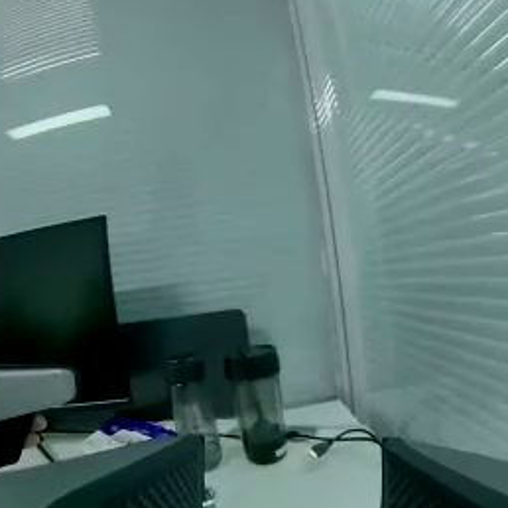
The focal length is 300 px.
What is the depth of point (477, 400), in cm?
30.1
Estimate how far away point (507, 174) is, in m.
0.224
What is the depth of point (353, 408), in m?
0.691
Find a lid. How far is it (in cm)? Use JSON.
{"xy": [258, 361], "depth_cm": 45.2}
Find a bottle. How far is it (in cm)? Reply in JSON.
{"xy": [184, 371], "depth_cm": 44.0}
